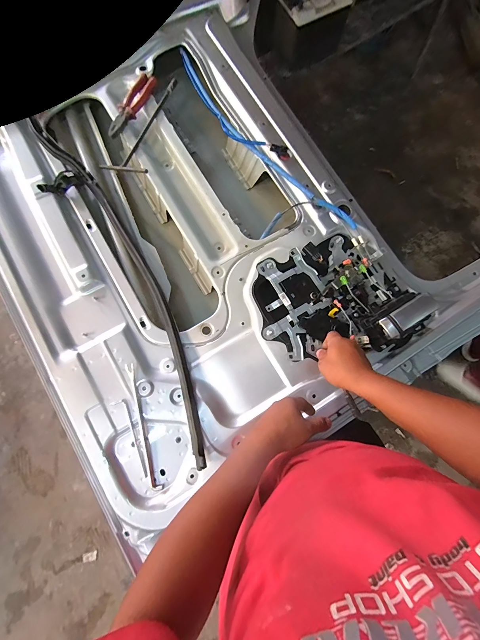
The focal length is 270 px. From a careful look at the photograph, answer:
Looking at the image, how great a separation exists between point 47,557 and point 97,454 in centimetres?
112.0

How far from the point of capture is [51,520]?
1.202 metres

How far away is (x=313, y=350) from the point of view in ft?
1.963

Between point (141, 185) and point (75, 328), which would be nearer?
point (75, 328)

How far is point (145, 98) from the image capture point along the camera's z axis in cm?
70.4

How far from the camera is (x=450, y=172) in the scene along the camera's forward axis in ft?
4.883

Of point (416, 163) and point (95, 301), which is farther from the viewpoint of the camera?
point (416, 163)

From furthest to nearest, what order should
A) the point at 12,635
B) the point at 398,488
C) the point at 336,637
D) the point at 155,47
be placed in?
the point at 12,635 > the point at 155,47 > the point at 398,488 > the point at 336,637

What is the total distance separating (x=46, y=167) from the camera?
26.52 inches

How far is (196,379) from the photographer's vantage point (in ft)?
1.918

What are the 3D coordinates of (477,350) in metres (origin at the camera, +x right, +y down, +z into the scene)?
(1.214, 0.155, 1.391)

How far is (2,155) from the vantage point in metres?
0.679

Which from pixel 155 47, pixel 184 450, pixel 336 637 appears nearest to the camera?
pixel 336 637

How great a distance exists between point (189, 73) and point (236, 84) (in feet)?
0.479

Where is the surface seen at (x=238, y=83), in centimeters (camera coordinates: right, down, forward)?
(-0.5, -61.4, 70.5)

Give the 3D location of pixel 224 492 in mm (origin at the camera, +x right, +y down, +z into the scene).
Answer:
(-20, 224, 353)

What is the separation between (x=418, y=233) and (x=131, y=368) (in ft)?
5.363

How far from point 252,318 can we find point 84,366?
0.371m

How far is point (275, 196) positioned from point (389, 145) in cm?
130.8

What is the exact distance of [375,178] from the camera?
5.315 feet

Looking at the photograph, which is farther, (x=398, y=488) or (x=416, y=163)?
(x=416, y=163)

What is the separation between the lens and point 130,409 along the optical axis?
562mm

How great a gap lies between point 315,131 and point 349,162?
29.8cm
